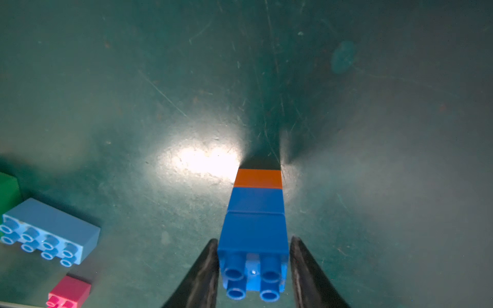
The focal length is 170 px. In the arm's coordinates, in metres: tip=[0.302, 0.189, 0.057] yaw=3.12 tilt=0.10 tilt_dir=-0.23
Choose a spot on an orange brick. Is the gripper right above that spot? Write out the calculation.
Orange brick: pixel (250, 177)
Where the gripper would land: (248, 251)
Gap right in the picture ≈ -0.002 m
Gap up in the picture ≈ 0.023 m
Picture right, in the arm's axes = (cos(yaw), sin(yaw)) = (cos(3.12), sin(3.12)) = (-1.000, 0.022)
Picture up, in the arm's axes = (-sin(yaw), cos(yaw)) = (-0.022, -1.000)
Move = gap right × picture right + gap up × picture up = -0.002 × (-1.000, 0.022) + 0.023 × (-0.022, -1.000) = (0.001, -0.023) m
Goal = tip + move = (0.302, 0.189) + (0.001, -0.023) = (0.303, 0.166) m
Distance to move = √(0.001² + (-0.023)²) = 0.023 m
Lined up (within 0.02 m)? 0.023 ≥ 0.02, so no
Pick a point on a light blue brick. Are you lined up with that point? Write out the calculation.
Light blue brick: pixel (47, 230)
Where the gripper would land: (248, 251)
Gap right in the picture ≈ -0.182 m
Gap up in the picture ≈ -0.037 m, ignoring height (the point only appears above the landing spot because of the viewpoint)
Picture right, in the arm's axes = (cos(yaw), sin(yaw)) = (cos(3.12), sin(3.12)) = (-1.000, 0.022)
Picture up, in the arm's axes = (-sin(yaw), cos(yaw)) = (-0.022, -1.000)
Move = gap right × picture right + gap up × picture up = -0.182 × (-1.000, 0.022) + (-0.037) × (-0.022, -1.000) = (0.183, 0.033) m
Goal = tip + move = (0.302, 0.189) + (0.183, 0.033) = (0.485, 0.222) m
Distance to move = √(0.183² + 0.033²) = 0.186 m
Lined up (within 0.02 m)? 0.186 ≥ 0.02, so no
